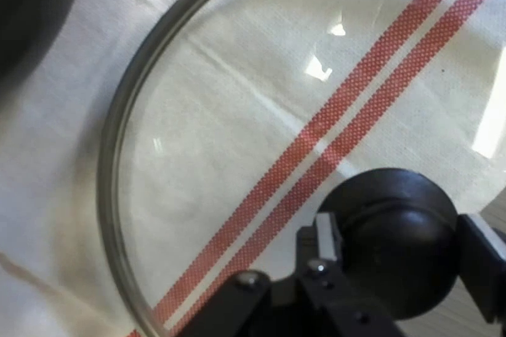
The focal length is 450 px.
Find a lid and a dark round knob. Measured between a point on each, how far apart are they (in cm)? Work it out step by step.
Lid: pixel (310, 77), depth ≈ 20.6 cm
Dark round knob: pixel (393, 208), depth ≈ 16.2 cm
Difference in the image plane ≈ 6.5 cm
Depth difference = 20.6 − 16.2 = 4.4 cm
Total distance = √(difference in the image plane² + depth difference²) = √(6.5² + 4.4²) = 7.8 cm
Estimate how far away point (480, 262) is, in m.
0.148
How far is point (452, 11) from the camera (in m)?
0.199
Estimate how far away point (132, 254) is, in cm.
22.9
